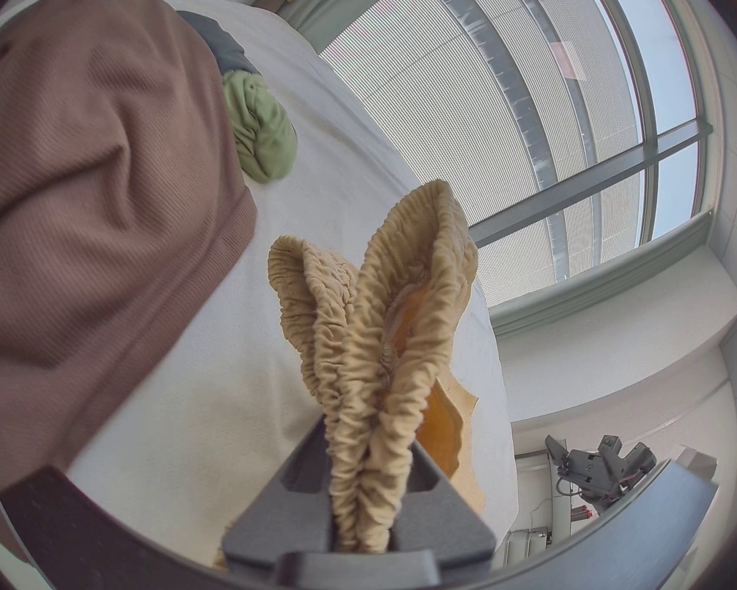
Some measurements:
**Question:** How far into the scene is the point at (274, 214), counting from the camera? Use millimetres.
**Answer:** 192 mm from the camera.

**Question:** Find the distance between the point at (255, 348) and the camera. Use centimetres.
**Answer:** It's roughly 13.8 cm from the lens.

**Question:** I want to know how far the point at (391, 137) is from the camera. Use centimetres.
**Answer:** 101.7 cm.

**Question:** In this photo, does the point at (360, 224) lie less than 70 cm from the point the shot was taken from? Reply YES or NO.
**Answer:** YES

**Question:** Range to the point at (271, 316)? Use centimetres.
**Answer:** Somewhere near 15.7 cm.

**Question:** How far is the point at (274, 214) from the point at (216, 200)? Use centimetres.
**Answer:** Estimated: 6.9 cm.

